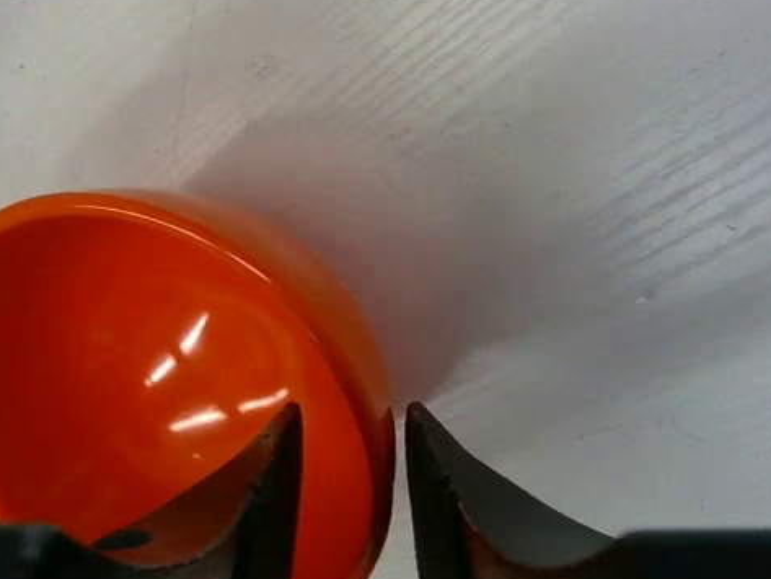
The lateral shift required before the jaws line up with the orange-red bowl at pixel x=114, y=340 is 6.7 centimetres left.
Along where the gripper points, the separation between its tips and the orange-red bowl at pixel x=114, y=340 is 2.8 centimetres.
